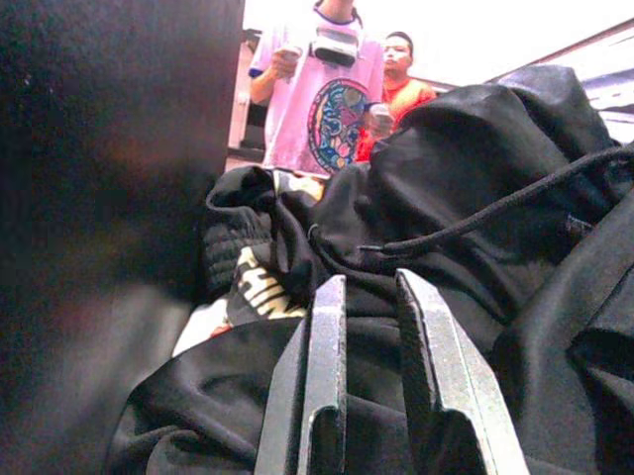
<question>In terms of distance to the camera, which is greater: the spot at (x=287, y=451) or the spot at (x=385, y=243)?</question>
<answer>the spot at (x=385, y=243)</answer>
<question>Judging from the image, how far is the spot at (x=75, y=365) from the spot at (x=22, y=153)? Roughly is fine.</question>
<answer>approximately 7cm</answer>
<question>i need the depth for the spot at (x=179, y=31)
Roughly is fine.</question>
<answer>approximately 18cm</answer>
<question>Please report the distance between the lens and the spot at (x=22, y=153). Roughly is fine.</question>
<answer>approximately 9cm</answer>
